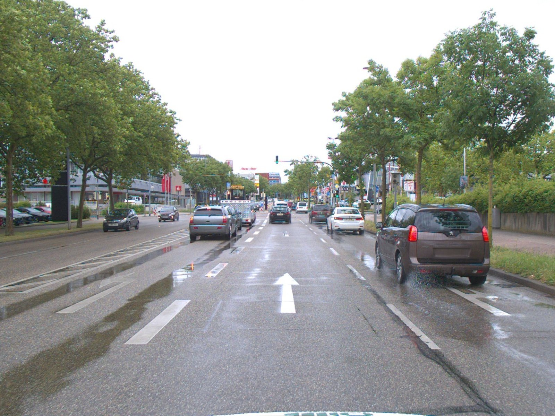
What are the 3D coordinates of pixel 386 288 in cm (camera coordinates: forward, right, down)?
(1077, 211, 149)

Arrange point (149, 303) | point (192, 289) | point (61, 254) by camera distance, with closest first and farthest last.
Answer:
point (149, 303) → point (192, 289) → point (61, 254)

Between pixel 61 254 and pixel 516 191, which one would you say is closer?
pixel 61 254

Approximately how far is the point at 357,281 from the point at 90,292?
5.24m

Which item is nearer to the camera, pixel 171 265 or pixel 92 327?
pixel 92 327

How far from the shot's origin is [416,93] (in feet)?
78.0

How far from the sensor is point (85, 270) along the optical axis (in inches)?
534

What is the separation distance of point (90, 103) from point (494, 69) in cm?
2074

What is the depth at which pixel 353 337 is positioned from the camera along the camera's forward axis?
659 cm

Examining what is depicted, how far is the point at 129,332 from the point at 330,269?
762 centimetres

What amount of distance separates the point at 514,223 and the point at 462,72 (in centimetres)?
1431

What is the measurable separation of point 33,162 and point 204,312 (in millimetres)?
38204

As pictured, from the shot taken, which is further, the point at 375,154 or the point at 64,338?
the point at 375,154

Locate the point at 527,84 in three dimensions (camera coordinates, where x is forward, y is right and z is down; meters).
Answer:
(14.73, 6.68, -3.15)

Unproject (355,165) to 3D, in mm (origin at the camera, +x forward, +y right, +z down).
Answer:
(49320, 6912, -3553)

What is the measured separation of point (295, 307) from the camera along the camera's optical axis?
8.56 metres

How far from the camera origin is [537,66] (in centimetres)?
1552

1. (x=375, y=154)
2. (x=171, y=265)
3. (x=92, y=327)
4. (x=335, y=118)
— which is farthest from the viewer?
(x=375, y=154)

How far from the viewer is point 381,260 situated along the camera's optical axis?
46.4 ft

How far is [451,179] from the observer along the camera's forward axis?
6648cm

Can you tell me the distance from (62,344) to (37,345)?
0.26 metres

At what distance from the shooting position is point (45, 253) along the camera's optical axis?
20.3m

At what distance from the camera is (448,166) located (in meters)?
67.9
